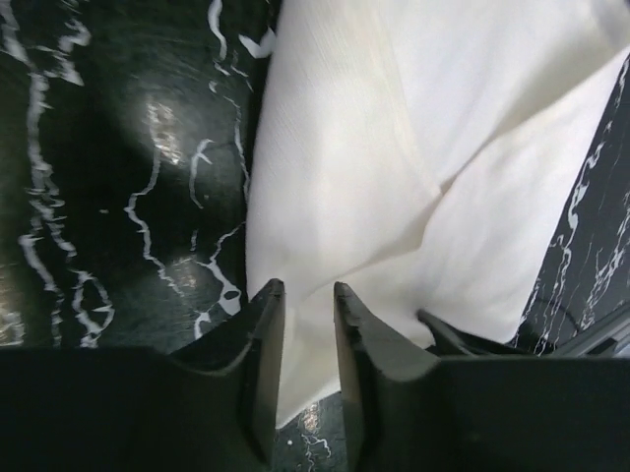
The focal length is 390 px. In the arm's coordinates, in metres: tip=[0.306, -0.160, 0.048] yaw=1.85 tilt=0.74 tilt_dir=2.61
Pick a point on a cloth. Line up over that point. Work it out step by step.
Cloth: pixel (427, 127)
Going straight down, the gripper lands at: (274, 260)
Error right in the image ≈ 0.082 m
Error up in the image ≈ 0.056 m
Image right, in the arm's axes = (cos(yaw), sin(yaw)) = (cos(1.85), sin(1.85)) = (-0.276, 0.961)
Image up, in the arm's axes = (-sin(yaw), cos(yaw)) = (-0.961, -0.276)
Move = error right · image right + error up · image up = 0.082 · (-0.276, 0.961) + 0.056 · (-0.961, -0.276) = (-0.076, 0.063) m
New position = tip + move = (0.306, -0.160) + (-0.076, 0.063) = (0.230, -0.097) m
Distance to move = √((-0.076)² + 0.063²) = 0.099 m
Lined up to begin with (within 0.02 m)? 0.099 ≥ 0.02, so no
